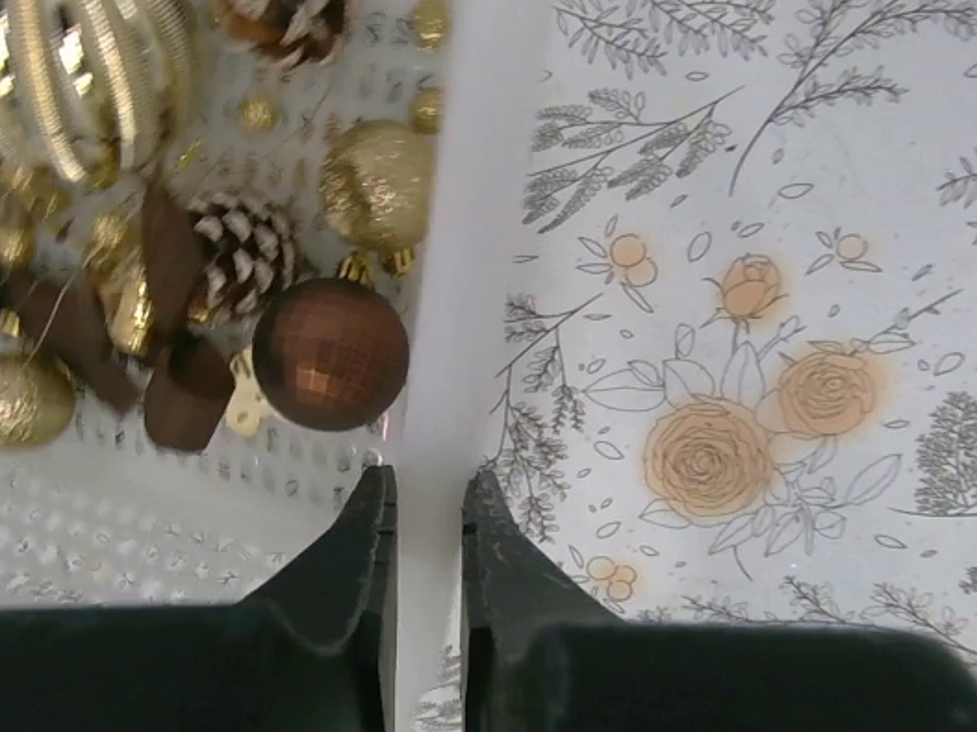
Suppose someone exchanges the positions of the brown ball seen at (332, 340) and the gold ball seen at (15, 399); where would the gold ball seen at (15, 399) sit relative to the brown ball seen at (332, 340) in the photo, right or left? -> Right
If a divider were set up midway between the gold ball seen at (15, 399) and the brown ball seen at (332, 340), which compartment would the brown ball seen at (332, 340) end up in, from the camera's view: right or left? -> Right
